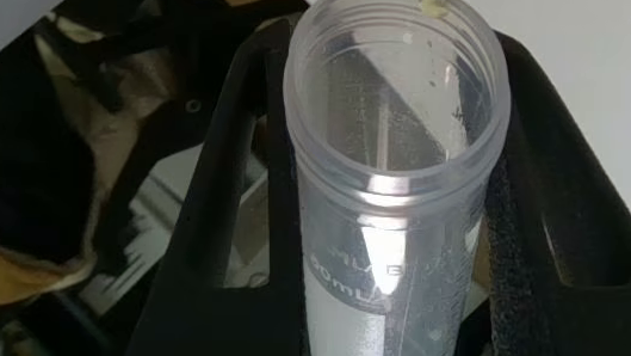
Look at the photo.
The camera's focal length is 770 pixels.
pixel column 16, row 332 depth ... 2.989 meters.
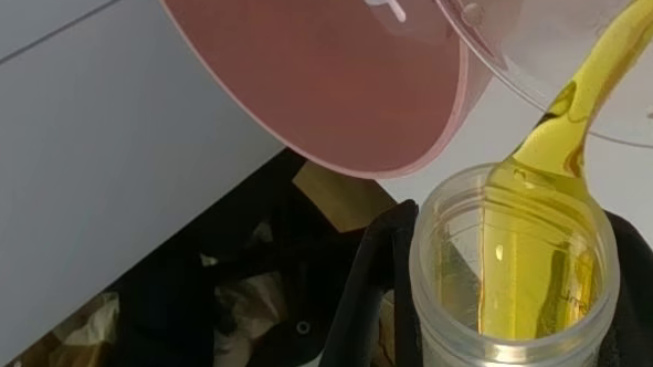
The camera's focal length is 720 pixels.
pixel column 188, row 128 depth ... 0.625 meters.
